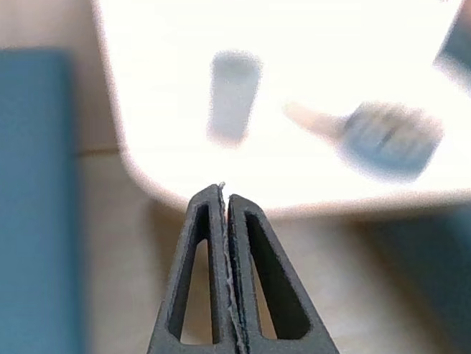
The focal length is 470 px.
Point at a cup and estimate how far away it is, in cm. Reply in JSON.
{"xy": [234, 96], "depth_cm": 60.8}
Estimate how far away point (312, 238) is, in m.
1.59
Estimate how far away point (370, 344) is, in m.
1.30
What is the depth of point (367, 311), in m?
1.39
